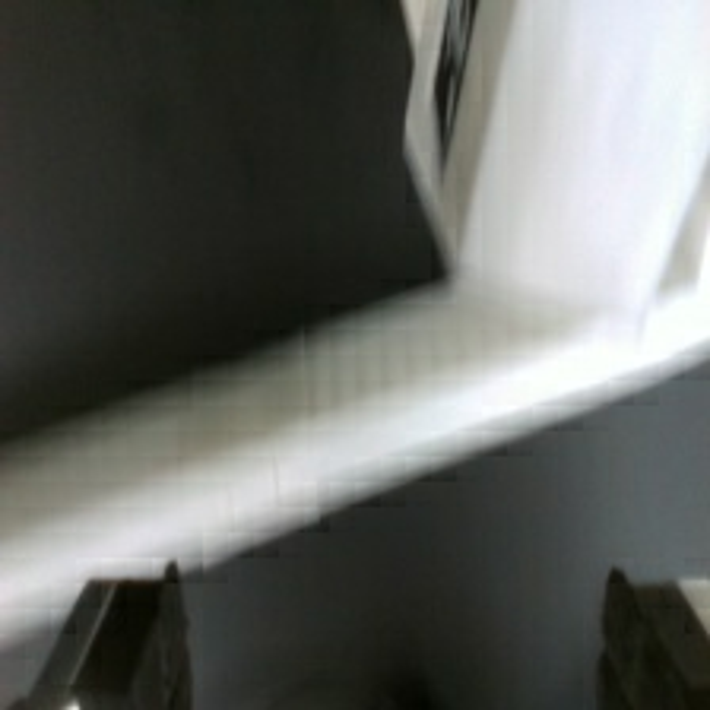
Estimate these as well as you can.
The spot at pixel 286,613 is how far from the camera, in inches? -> 11.0 inches
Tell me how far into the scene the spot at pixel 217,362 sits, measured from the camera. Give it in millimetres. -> 216 millimetres
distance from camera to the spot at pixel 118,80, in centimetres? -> 17.0 centimetres
